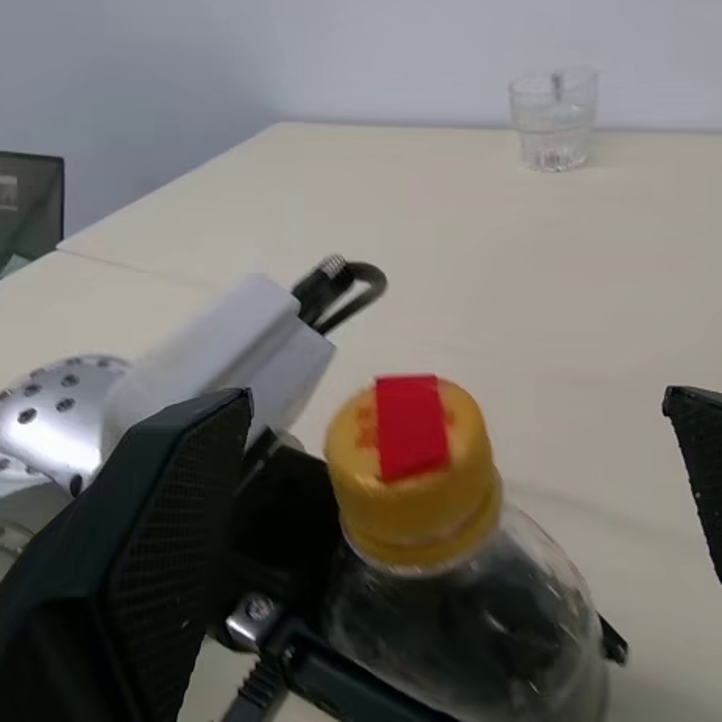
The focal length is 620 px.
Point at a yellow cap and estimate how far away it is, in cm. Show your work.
Position in the image: (417, 516)
Endpoints: (335, 493), (491, 454)
Apparent size = sqrt((491 - 335)**2 + (493 - 454)**2) = 161 px
Real size ~ 2.8 cm
Distance from the camera = focal length * real size / apparent size = 620 * 2.8 / 161 = 10.8 cm
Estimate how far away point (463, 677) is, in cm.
12.1
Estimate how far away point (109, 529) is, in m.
0.062
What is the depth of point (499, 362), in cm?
39.0
